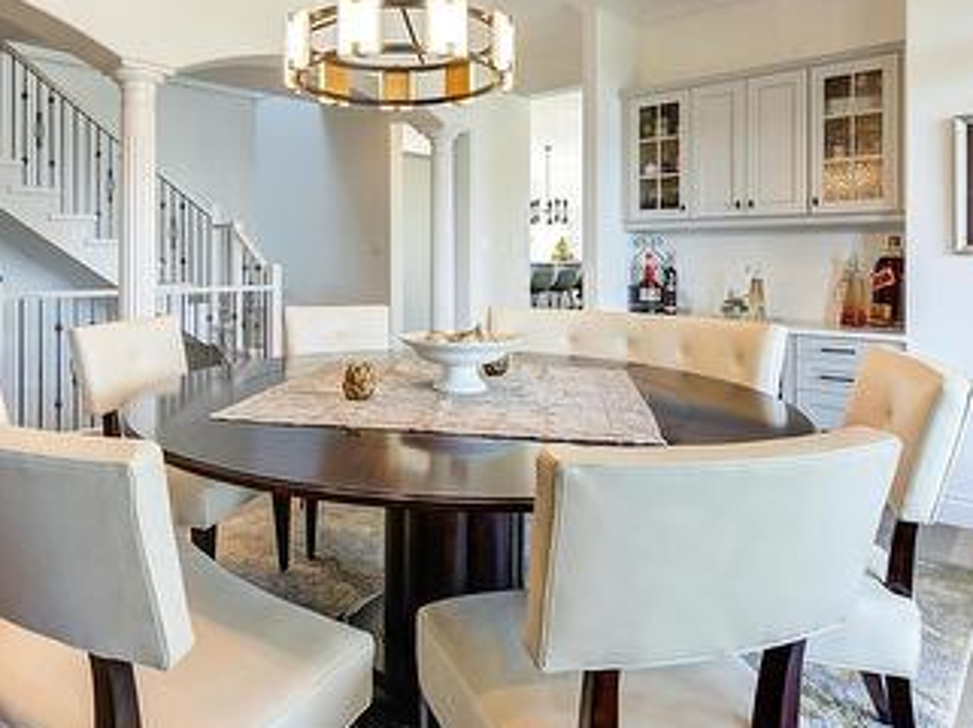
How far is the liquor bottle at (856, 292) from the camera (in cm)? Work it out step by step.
Endpoints: (856, 255), (854, 328)
Real size ≈ 37.5 cm
Size in pixels = √((856 − 854)² + (328 − 255)²) = 73 px
Focal length ≈ 740 px
Distance from the camera = focal length × real size / size in pixels = 740 × 37.5 / 73 = 380.1 cm
